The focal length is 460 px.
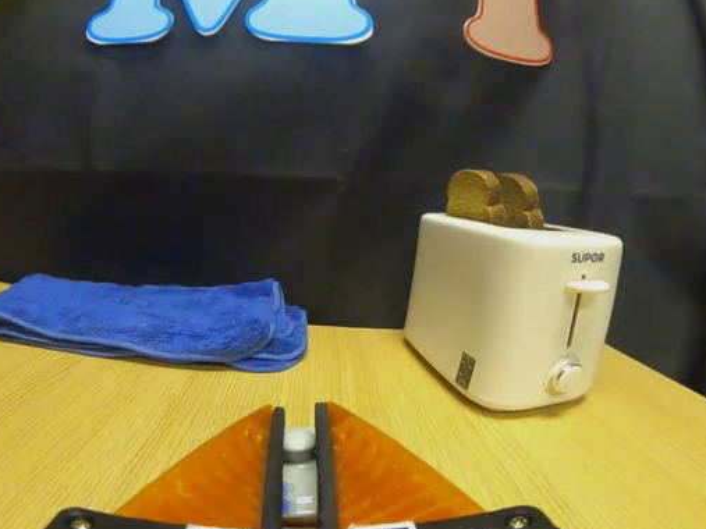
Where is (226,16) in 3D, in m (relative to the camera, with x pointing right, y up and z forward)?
(-0.142, 0.329, 0.431)

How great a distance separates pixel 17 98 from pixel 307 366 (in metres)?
0.514

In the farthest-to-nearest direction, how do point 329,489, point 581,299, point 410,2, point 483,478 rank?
point 410,2 > point 581,299 > point 483,478 > point 329,489

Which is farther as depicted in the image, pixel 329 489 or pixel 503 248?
pixel 503 248

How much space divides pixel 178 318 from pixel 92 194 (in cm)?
21.1

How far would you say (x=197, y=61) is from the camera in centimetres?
44.1

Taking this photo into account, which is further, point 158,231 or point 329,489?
point 158,231

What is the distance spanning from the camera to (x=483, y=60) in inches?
20.06

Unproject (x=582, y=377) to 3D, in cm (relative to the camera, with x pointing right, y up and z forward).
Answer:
(19.6, -11.3, 33.3)

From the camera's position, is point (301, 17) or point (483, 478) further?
point (301, 17)

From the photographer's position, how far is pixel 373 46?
1.558ft

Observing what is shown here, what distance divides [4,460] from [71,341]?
0.188 metres

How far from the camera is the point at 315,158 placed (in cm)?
49.4

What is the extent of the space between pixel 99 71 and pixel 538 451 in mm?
622

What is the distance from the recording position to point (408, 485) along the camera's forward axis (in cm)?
10.2

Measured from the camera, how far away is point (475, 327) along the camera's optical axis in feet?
1.148

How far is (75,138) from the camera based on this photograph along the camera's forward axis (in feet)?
1.447

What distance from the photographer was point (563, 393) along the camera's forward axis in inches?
12.83

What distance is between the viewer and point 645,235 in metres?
0.550

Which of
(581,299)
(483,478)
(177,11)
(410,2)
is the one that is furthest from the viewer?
(410,2)

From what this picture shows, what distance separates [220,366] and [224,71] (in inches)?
14.41

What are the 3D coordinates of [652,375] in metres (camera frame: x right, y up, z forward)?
(0.339, -0.150, 0.405)

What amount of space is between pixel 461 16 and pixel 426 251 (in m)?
0.357
